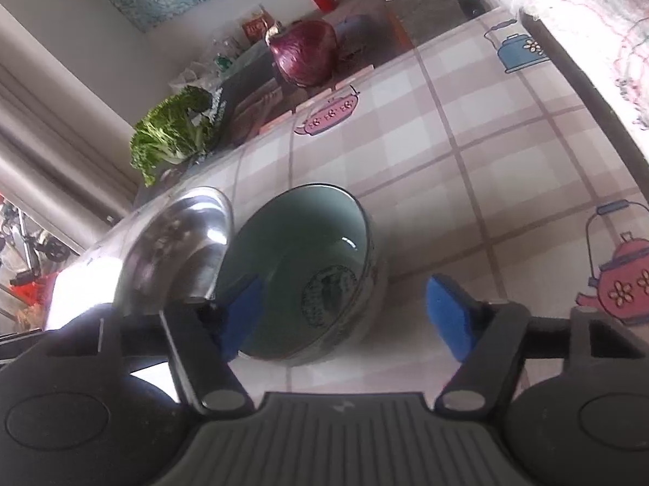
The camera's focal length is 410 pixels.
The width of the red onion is 0.083 meters.
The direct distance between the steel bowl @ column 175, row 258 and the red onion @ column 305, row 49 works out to 0.295 meters.
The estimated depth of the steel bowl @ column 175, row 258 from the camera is 0.370 meters.
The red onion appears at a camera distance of 0.492 meters.
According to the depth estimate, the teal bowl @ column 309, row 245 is 0.273 meters from the camera.
